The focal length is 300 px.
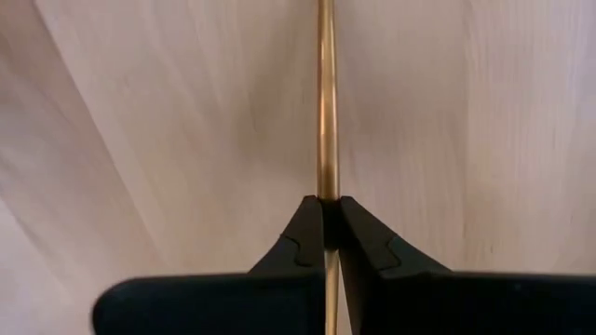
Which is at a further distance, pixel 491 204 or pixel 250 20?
pixel 491 204

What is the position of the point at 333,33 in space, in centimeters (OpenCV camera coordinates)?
(1.3, -4.8, 10.7)

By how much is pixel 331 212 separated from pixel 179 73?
0.072 m

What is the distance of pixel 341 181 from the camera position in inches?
5.12

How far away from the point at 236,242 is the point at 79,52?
9.3cm

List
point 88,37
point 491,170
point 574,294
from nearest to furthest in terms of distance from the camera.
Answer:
point 574,294
point 88,37
point 491,170

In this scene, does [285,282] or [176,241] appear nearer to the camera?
[285,282]

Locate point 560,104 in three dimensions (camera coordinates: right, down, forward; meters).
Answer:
(0.109, -0.026, 0.124)

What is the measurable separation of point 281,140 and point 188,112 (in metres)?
0.037

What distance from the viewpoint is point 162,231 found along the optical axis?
132mm

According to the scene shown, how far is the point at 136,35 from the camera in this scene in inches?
4.04

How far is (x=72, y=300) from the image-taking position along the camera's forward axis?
5.56 inches

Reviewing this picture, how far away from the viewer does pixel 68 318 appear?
0.476 ft

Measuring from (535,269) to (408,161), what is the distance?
0.327 feet

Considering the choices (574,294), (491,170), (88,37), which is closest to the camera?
(574,294)

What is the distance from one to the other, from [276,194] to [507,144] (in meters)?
0.101

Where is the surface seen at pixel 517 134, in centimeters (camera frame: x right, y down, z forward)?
(9.4, -1.4, 12.7)

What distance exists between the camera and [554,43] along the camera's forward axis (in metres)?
0.114

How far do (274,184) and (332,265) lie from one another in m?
0.044

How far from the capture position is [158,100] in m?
0.111

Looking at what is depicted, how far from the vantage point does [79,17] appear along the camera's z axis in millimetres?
99

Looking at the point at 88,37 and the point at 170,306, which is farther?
the point at 88,37

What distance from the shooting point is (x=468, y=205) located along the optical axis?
0.455 feet
